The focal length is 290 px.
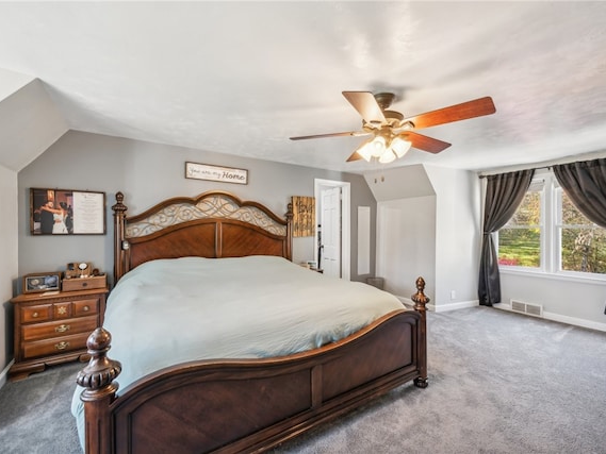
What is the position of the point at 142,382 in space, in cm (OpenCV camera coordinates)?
(-73, 71, 133)

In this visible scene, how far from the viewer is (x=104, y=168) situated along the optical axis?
3285mm

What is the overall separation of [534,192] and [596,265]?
128 centimetres

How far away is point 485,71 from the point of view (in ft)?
6.00

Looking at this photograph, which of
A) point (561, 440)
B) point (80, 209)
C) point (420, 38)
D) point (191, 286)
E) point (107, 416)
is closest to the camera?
point (107, 416)

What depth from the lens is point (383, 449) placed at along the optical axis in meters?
1.77

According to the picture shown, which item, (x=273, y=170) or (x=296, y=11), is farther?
(x=273, y=170)

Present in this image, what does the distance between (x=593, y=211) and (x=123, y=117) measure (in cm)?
561

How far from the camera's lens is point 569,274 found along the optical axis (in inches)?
161

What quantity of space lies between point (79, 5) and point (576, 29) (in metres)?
2.38

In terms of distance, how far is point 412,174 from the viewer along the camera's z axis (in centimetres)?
468

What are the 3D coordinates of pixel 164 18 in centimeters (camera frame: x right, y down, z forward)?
(-66, -100, 140)

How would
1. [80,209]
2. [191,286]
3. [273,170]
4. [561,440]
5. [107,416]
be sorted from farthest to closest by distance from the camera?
1. [273,170]
2. [80,209]
3. [191,286]
4. [561,440]
5. [107,416]

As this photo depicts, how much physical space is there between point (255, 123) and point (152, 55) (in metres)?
1.19

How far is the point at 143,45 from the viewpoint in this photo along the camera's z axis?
1.62 m

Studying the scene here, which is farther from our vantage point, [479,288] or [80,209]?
[479,288]

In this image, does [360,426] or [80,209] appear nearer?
[360,426]

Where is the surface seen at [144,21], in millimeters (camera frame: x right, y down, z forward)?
(-772, -1003, 1430)

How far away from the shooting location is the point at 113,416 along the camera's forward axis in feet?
4.20

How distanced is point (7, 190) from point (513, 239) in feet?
21.3

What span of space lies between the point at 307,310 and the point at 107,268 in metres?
2.56

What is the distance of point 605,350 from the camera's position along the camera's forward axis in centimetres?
312

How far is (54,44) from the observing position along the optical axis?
1618mm
